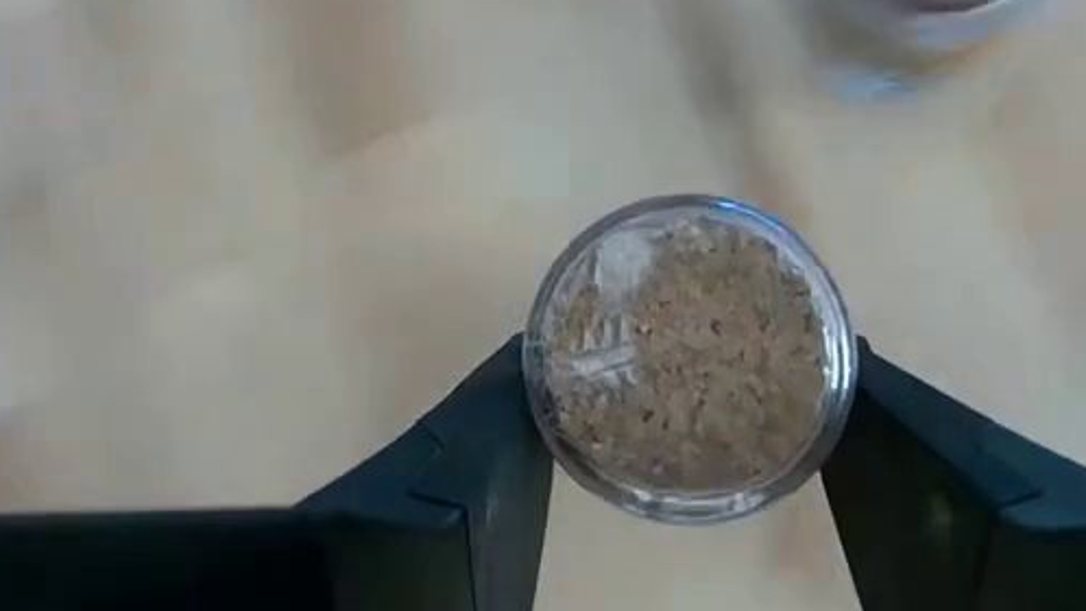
[request] the depth at the jar located at [688, 350] (inches)? Tell me briefly.
[reply] Close to 3.1 inches.
[request] gripper aperture needed for the jar located at [688, 350] (inches)? Tell me briefly.
[reply] 1.5 inches
